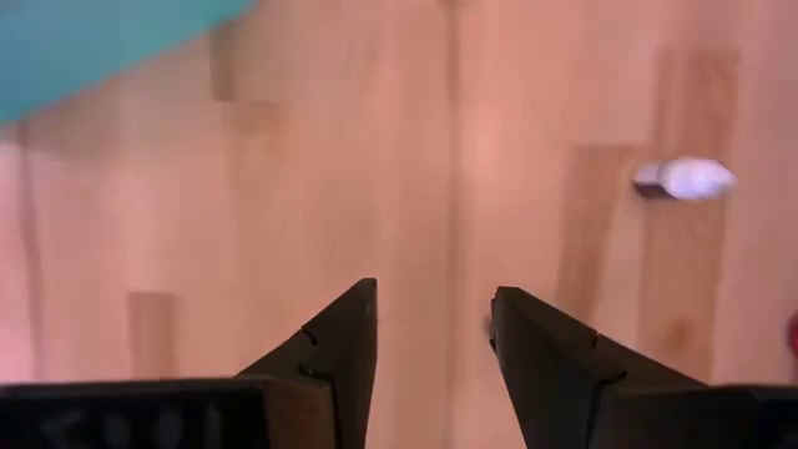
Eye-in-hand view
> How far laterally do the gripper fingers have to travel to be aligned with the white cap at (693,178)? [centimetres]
right: 11.2
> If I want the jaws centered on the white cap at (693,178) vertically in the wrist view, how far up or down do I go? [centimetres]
up: 1.8
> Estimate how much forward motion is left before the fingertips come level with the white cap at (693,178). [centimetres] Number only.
6.9
